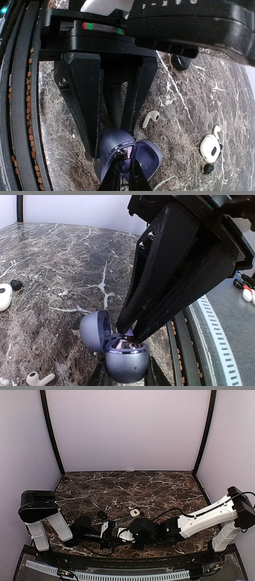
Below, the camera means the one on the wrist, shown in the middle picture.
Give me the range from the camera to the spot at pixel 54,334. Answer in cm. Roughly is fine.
15 centimeters

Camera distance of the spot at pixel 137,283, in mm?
98 millimeters

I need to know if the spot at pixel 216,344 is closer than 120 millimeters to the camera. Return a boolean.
false

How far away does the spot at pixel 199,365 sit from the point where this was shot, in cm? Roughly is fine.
16 centimeters

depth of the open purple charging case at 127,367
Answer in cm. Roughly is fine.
7 centimeters

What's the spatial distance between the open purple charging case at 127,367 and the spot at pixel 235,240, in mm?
107 millimeters

